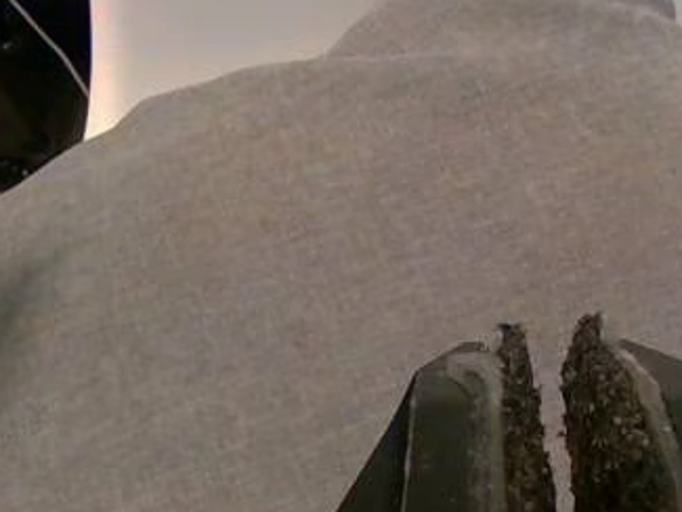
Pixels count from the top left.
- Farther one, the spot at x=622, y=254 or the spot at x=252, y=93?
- The more distant is the spot at x=252, y=93.
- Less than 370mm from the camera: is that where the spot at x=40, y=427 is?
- yes
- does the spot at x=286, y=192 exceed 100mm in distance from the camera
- yes
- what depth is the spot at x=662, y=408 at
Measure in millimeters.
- It's 76mm away.
